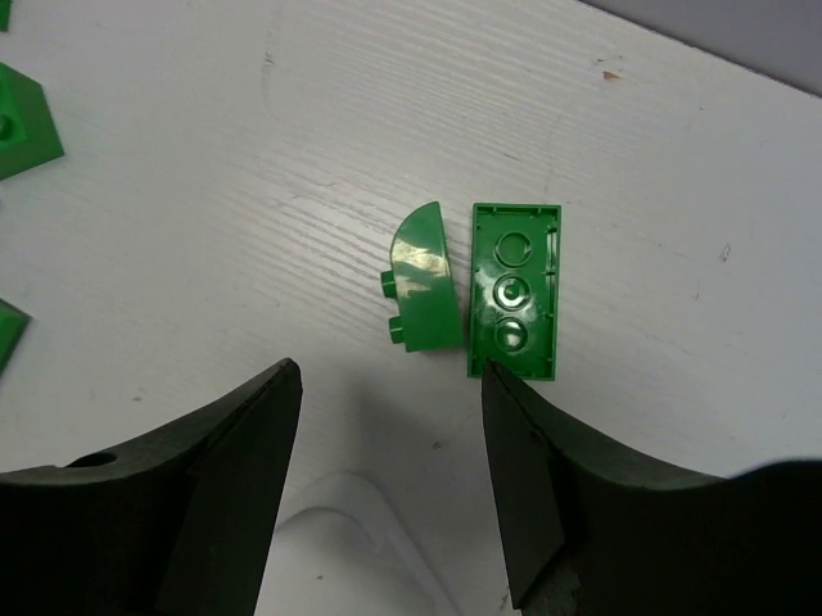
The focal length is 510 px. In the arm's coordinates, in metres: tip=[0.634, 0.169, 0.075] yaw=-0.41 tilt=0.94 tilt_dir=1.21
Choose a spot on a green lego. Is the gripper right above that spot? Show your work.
Green lego: pixel (515, 257)
Where the gripper would land: (403, 363)
Offset right in the picture ≈ 0.042 m
Offset up in the picture ≈ 0.040 m
Picture right, in the arm's axes = (cos(yaw), sin(yaw)) = (cos(-0.41), sin(-0.41)) = (0.917, -0.399)
Picture up, in the arm's axes = (-sin(yaw), cos(yaw)) = (0.399, 0.917)
Move = offset right × picture right + offset up × picture up = 0.042 × (0.917, -0.399) + 0.040 × (0.399, 0.917) = (0.054, 0.020) m
Target = tip + move = (0.634, 0.169) + (0.054, 0.020) = (0.688, 0.189) m
Length of the move = √(0.054² + 0.020²) = 0.058 m
Lined up (within 0.02 m)? 0.058 ≥ 0.02, so no
